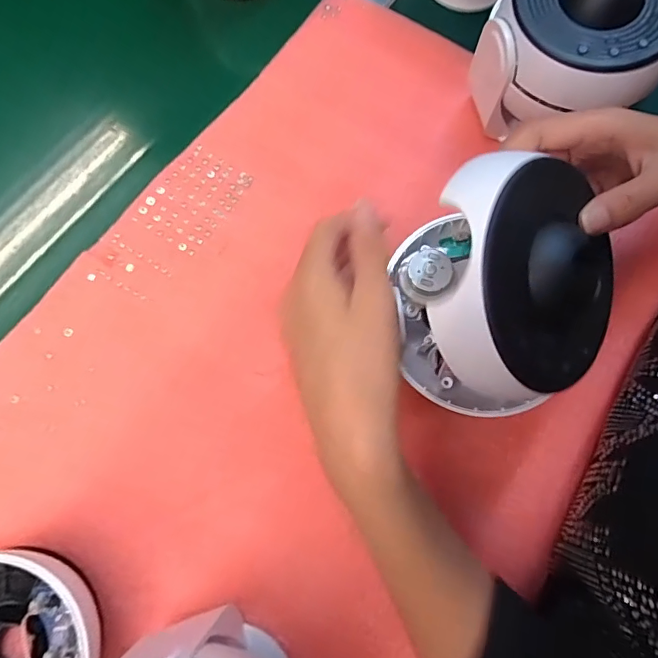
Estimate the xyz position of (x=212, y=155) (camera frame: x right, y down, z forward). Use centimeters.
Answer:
(-9.2, -14.0, 37.5)

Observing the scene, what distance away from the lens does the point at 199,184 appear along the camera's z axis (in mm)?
371

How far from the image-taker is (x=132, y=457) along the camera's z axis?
13.54 inches

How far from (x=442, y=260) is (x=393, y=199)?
0.129 metres

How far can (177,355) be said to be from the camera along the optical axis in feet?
1.157

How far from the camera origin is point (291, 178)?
1.215 ft

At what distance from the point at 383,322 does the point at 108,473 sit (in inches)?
8.93

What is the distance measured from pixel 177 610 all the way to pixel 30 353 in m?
0.195

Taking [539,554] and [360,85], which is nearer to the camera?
[539,554]

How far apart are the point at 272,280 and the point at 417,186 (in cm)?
13.5

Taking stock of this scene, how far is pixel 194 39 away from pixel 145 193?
0.617 metres

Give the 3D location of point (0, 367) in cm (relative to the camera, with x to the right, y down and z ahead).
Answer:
(-22.4, 2.3, 36.2)

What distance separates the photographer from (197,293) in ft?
1.178

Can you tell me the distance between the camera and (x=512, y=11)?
258 millimetres

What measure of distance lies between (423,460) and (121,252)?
0.267 metres

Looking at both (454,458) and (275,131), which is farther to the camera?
(275,131)

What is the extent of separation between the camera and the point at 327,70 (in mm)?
386

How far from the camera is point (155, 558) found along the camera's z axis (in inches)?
13.05

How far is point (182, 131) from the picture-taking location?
3.167 ft

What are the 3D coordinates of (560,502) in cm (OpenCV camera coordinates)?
(15.5, 11.3, 31.4)

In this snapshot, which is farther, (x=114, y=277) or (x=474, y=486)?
(x=114, y=277)
